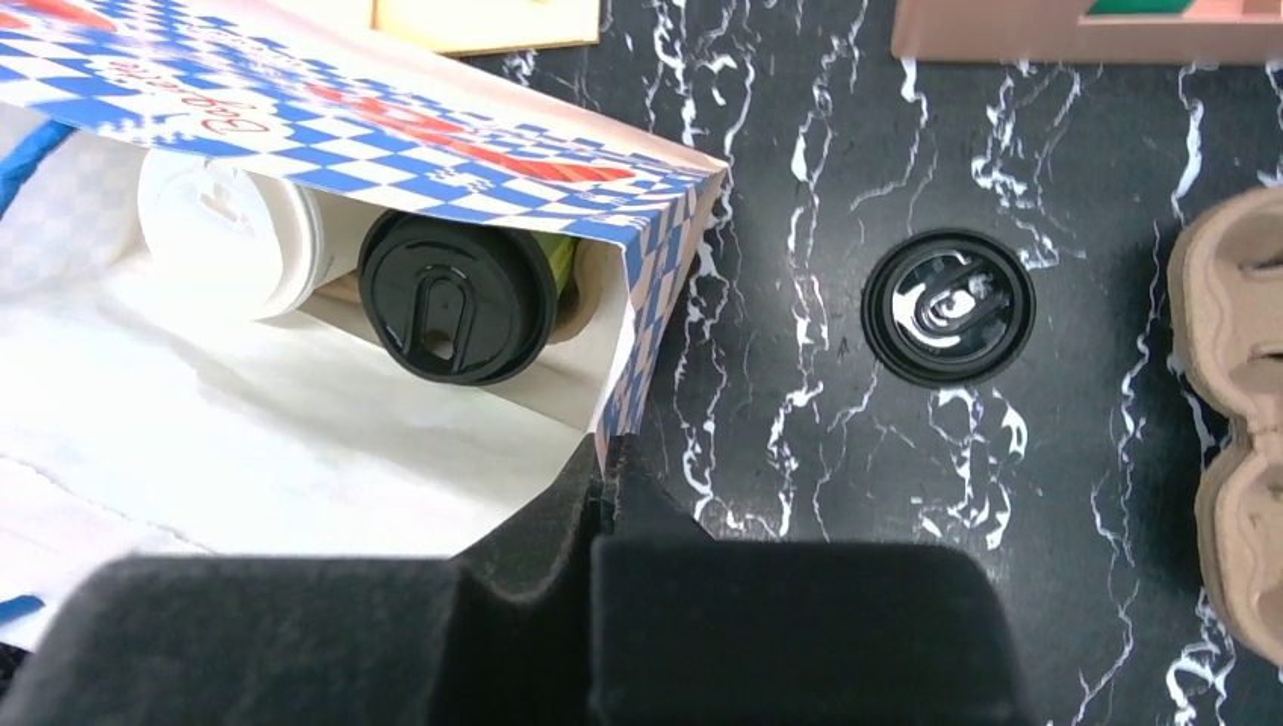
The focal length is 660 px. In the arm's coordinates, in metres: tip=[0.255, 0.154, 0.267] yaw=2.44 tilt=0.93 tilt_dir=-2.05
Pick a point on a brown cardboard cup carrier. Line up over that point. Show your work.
Brown cardboard cup carrier: pixel (1227, 257)
Spot straight below the gripper: (745, 408)
Offset right in the picture ≈ 0.232 m
Offset up in the picture ≈ 0.073 m
Picture right, in the arm's axes = (cos(yaw), sin(yaw)) = (cos(2.44), sin(2.44)) = (-0.764, 0.645)
Picture up, in the arm's axes = (-sin(yaw), cos(yaw)) = (-0.645, -0.764)
Move = offset right · picture right + offset up · picture up = 0.232 · (-0.764, 0.645) + 0.073 · (-0.645, -0.764) = (-0.224, 0.094) m
New position = tip + move = (0.255, 0.154) + (-0.224, 0.094) = (0.031, 0.248) m
Distance to move = √((-0.224)² + 0.094²) = 0.243 m
Lined up before moving (within 0.02 m)? 0.243 ≥ 0.02, so no
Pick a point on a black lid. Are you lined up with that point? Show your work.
Black lid: pixel (456, 279)
Spot straight below the gripper: (745, 408)
Offset right in the picture ≈ -0.098 m
Offset up in the picture ≈ 0.059 m
Picture right, in the arm's axes = (cos(yaw), sin(yaw)) = (cos(2.44), sin(2.44)) = (-0.764, 0.645)
Picture up, in the arm's axes = (-sin(yaw), cos(yaw)) = (-0.645, -0.764)
Move = offset right · picture right + offset up · picture up = -0.098 · (-0.764, 0.645) + 0.059 · (-0.645, -0.764) = (0.037, -0.108) m
New position = tip + move = (0.255, 0.154) + (0.037, -0.108) = (0.292, 0.046) m
Distance to move = √(0.037² + (-0.108)²) = 0.114 m
Lined up (within 0.02 m)? 0.114 ≥ 0.02, so no
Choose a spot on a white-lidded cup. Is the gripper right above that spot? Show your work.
White-lidded cup: pixel (251, 238)
Spot straight below the gripper: (745, 408)
Offset right in the picture ≈ -0.190 m
Offset up in the picture ≈ 0.079 m
Picture right, in the arm's axes = (cos(yaw), sin(yaw)) = (cos(2.44), sin(2.44)) = (-0.764, 0.645)
Picture up, in the arm's axes = (-sin(yaw), cos(yaw)) = (-0.645, -0.764)
Move = offset right · picture right + offset up · picture up = -0.190 · (-0.764, 0.645) + 0.079 · (-0.645, -0.764) = (0.094, -0.183) m
New position = tip + move = (0.255, 0.154) + (0.094, -0.183) = (0.349, -0.029) m
Distance to move = √(0.094² + (-0.183)²) = 0.206 m
Lined up (within 0.02 m)? 0.206 ≥ 0.02, so no
